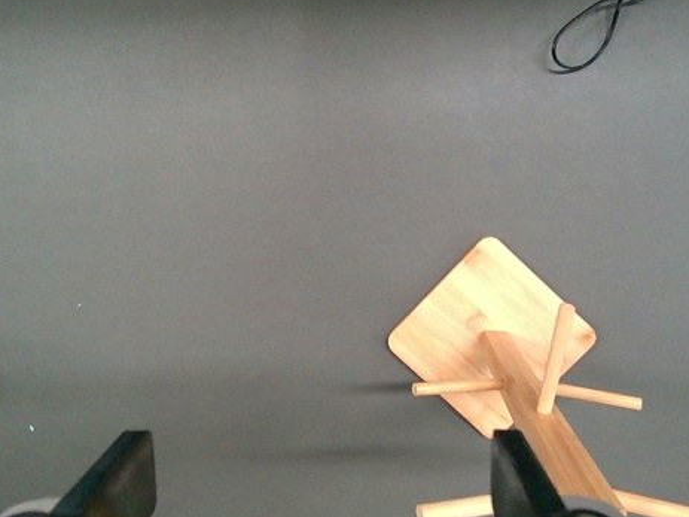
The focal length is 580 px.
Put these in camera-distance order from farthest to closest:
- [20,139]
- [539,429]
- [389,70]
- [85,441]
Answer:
[85,441], [20,139], [389,70], [539,429]

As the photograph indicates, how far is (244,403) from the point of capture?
64.7 cm

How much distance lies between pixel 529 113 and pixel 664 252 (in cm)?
20.1

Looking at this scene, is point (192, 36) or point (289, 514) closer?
point (192, 36)

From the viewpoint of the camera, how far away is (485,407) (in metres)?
0.615

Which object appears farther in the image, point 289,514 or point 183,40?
point 289,514

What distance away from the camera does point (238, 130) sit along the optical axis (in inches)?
23.95

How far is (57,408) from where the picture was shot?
0.667 metres

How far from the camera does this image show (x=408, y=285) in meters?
0.616

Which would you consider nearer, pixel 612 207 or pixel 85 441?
pixel 612 207

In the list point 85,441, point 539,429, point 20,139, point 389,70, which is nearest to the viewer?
point 539,429

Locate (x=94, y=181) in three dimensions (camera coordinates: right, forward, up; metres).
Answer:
(-0.273, 0.628, 0.085)

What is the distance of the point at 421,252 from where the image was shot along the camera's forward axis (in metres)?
0.610

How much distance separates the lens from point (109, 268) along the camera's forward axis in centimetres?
64.0

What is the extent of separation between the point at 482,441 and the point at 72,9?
642 millimetres

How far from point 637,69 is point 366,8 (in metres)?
0.280

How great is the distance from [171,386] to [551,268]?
435mm

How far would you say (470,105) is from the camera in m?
0.587

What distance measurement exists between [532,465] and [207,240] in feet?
1.770

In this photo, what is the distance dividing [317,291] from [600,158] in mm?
324

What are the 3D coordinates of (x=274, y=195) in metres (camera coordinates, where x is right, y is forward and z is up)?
(-0.075, 0.615, 0.067)

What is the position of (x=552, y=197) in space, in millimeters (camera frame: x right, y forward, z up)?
(216, 592, 63)

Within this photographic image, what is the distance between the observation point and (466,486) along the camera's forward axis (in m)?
0.639
